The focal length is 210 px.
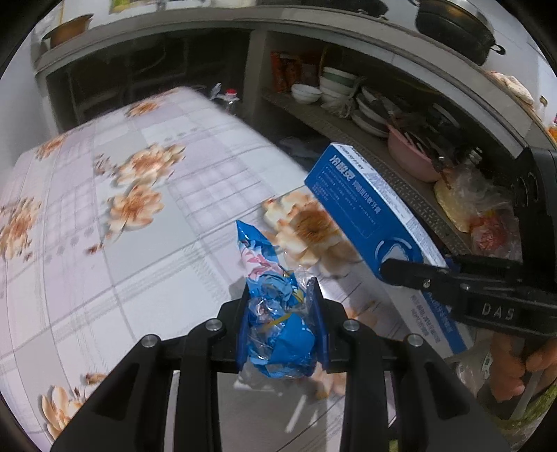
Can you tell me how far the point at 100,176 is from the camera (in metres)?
0.222

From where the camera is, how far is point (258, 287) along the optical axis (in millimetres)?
98

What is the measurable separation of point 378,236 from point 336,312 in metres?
0.078

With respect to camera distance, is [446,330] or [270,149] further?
[270,149]

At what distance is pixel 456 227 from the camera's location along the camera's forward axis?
0.476m

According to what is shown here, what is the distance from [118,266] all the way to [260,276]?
15.6 cm

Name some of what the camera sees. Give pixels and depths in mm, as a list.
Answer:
- box (369, 216): 145 mm
- crumpled blue plastic wrapper (275, 313): 88 mm
- flowered tablecloth (139, 250): 176 mm

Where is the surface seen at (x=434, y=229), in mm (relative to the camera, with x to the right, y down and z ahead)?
(468, -17, 521)

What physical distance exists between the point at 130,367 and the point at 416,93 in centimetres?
105.1

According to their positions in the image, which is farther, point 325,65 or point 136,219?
point 325,65

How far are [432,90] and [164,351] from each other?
1.023 metres

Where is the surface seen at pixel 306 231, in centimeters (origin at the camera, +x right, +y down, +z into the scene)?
(2.9, -0.4, 22.1)

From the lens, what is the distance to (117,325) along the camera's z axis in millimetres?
132

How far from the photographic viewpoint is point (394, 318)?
0.177m

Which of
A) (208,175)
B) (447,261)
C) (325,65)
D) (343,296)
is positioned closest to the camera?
(447,261)

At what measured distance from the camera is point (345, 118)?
716 millimetres

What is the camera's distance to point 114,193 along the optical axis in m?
0.210

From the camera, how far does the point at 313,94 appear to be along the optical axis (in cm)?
71.2
